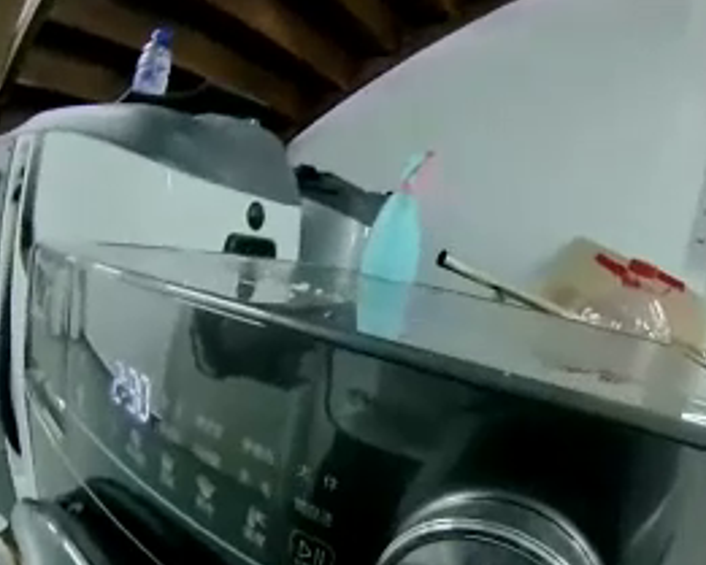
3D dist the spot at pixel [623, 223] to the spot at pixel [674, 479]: 1.7 metres
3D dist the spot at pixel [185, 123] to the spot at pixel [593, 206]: 1.4 metres
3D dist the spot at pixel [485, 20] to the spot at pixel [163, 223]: 1.6 metres
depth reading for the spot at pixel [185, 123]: 0.7 metres
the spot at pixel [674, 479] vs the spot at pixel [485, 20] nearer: The spot at pixel [674, 479]
